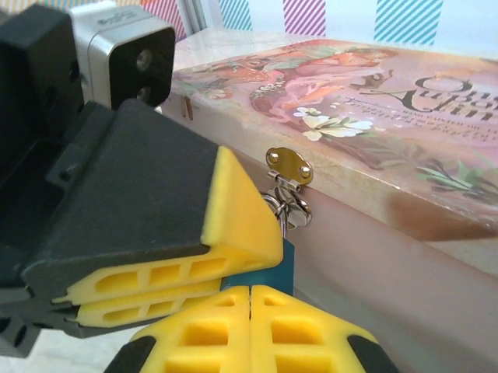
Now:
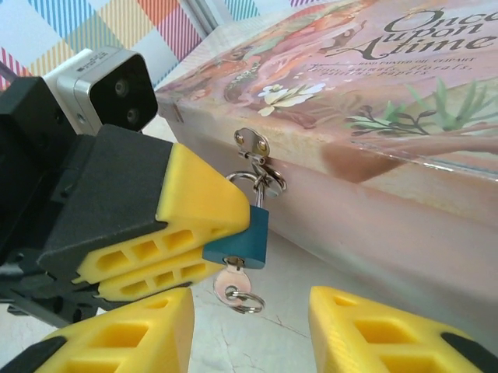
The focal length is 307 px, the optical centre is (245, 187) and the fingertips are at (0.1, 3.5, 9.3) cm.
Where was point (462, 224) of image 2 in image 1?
out of view
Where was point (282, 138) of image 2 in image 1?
[336, 171]
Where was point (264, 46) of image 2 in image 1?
[285, 63]
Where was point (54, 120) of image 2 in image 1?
[67, 75]
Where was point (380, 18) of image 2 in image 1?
[407, 72]
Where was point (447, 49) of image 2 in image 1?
[495, 122]
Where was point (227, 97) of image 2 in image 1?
[256, 107]
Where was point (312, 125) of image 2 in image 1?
[378, 166]
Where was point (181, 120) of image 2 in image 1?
[190, 117]
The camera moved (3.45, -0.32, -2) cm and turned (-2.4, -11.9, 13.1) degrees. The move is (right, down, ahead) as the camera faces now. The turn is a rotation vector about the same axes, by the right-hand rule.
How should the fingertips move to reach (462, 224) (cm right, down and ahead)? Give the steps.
In image 1: out of view, so can't triangulate
Estimated depth ≈ 8.3 cm
Right of the camera = (x - centre x) × depth / focal length = (462 - 245) × 8.3 / 307 = 5.9 cm
Down from the camera = (y - centre y) × depth / focal length = (224 - 187) × 8.3 / 307 = 1.0 cm
From the fingertips = (right, down, depth) - fingertips = (5.9, 1.0, 8.3) - (0.1, 3.5, 9.3) = (5.8, -2.5, -1.0) cm
Between the fingers? no
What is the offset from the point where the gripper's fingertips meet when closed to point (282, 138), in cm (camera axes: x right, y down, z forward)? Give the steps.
In image 1: (336, 171)
Lens distortion: small
Without the rotation = (336, 171) rotated by (2.4, 11.9, -13.1) degrees = (403, 126)
Disparity in x = 403 - 282 = 121 px
Pixels from centre = 403 - 245 = 158 px
Depth = (focal length × move right - pixels from centre × move ahead) / disparity = (307 × 3.45 - 158 × (-2)) / 121 = (1059.15 - (-316)) / 121 = 1375.15 / 121 = 11.4 cm
Right of the camera = (x - centre x) × depth / focal length = (282 - 245) × 11.4 / 307 = 1.4 cm
Down from the camera = (y - centre y) × depth / focal length = (138 - 187) × 11.4 / 307 = -1.8 cm
From the fingertips = (right, down, depth) - fingertips = (1.4, -1.8, 11.4) - (0.1, 3.5, 9.3) = (1.3, -5.3, 2.1) cm
Between the fingers? no
